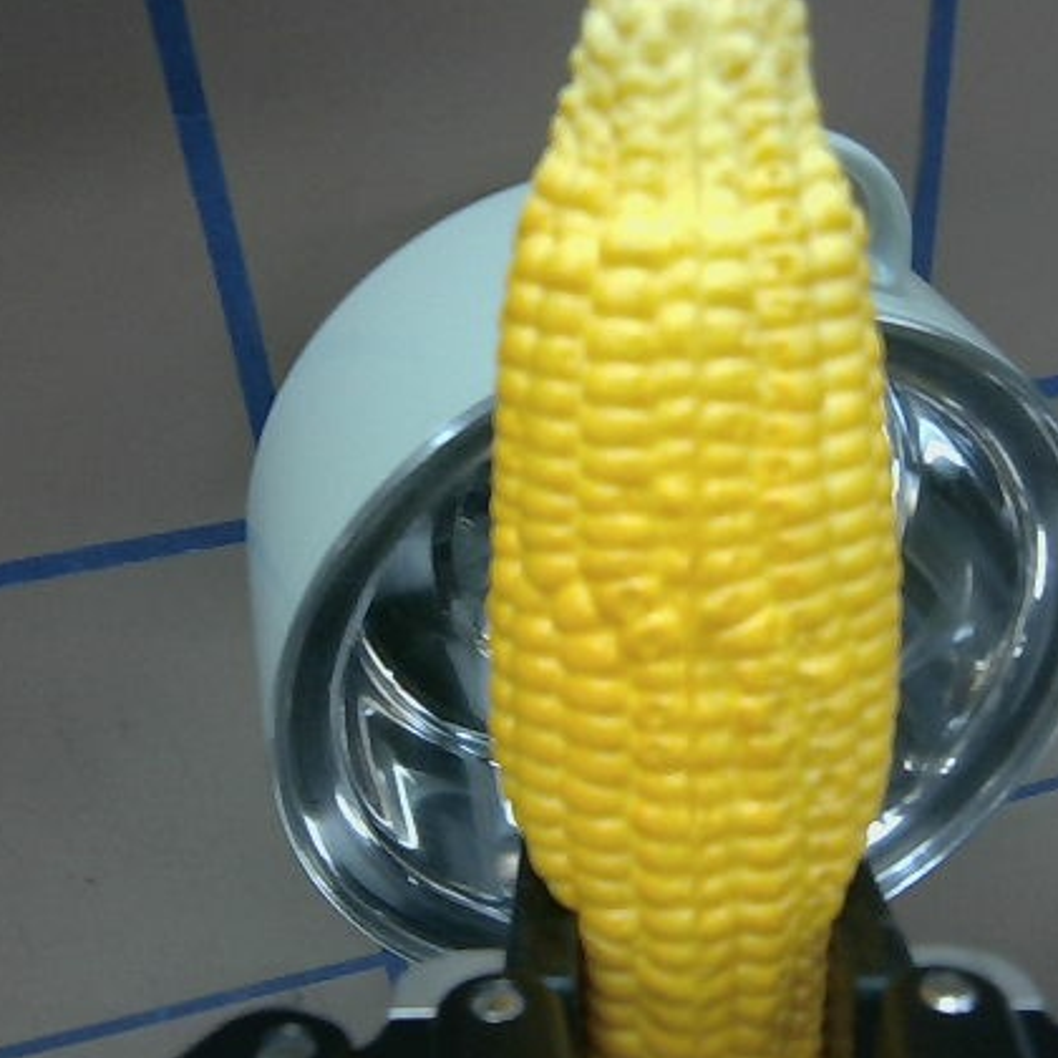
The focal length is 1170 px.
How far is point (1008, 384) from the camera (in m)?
0.292
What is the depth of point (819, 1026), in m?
0.137
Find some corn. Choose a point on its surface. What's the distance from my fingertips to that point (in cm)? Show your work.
Where the fingertips would meet: at (683, 898), depth ≈ 16.0 cm
Corn: at (696, 565), depth ≈ 11.7 cm
Ahead = object depth - fingertip depth = 11.7 - 16.0 = -4.3 cm
Right of the fingertips ≈ -0.2 cm
Down from the fingertips ≈ -4.9 cm
Straight-line distance = √(ahead² + right² + down²) = √((-4.3)² + (-0.2)² + (-4.9)²) = 6.5 cm
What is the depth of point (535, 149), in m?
0.356
